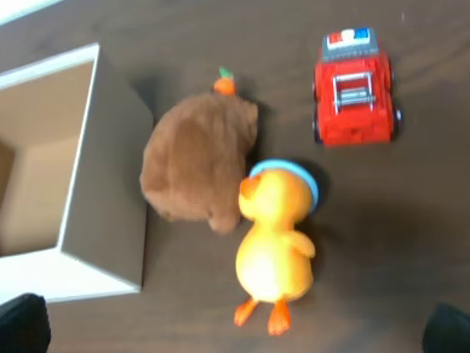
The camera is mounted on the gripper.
[request] Is the 11 centimeters finger gap too small to fit the brown plush?
(A) Yes
(B) No
[reply] (B) No
[request] Relative to the brown plush, tell me if the blue cap located at (273,164) is right or left in the image.
(A) left
(B) right
[reply] (B) right
[request] Which way across the photo must the red truck be dragged so that it reaches the brown plush? Pick right or left.
(A) right
(B) left
[reply] (B) left
